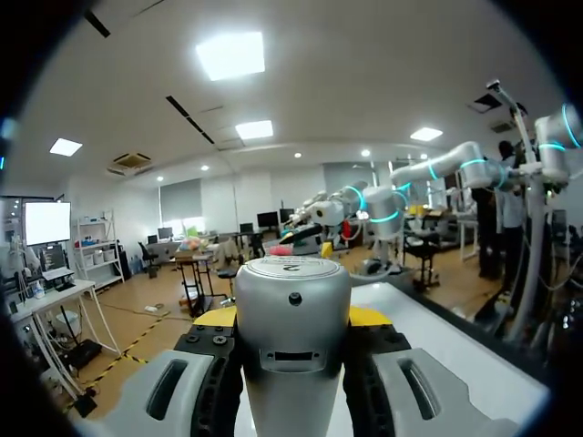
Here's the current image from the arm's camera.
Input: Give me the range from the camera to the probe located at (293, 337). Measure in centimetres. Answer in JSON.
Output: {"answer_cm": 6.7}
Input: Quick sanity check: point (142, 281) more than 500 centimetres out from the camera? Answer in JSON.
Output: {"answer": false}
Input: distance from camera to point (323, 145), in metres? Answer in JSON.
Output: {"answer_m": 3.983}
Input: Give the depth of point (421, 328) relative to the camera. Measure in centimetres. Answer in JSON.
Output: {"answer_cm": 36.8}
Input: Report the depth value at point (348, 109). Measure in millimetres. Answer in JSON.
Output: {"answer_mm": 2591}
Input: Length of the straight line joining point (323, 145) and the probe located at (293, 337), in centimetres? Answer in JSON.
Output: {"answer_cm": 435.7}
